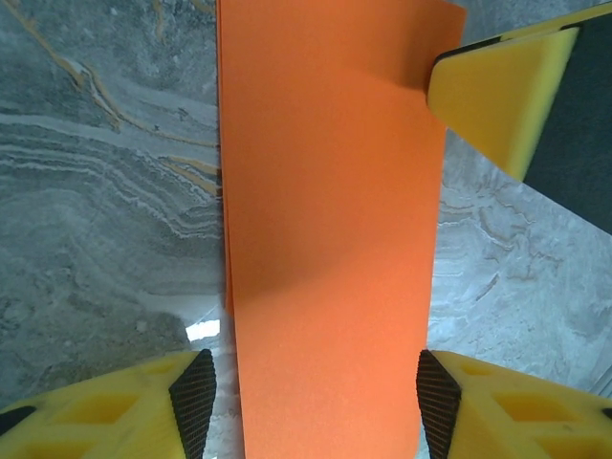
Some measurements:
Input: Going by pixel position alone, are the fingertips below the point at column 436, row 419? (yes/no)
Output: No.
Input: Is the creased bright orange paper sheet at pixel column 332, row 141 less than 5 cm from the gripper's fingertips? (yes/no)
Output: No.
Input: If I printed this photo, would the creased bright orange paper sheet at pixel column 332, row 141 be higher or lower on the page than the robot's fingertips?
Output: Higher.
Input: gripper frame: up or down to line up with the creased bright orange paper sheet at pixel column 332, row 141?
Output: Up.
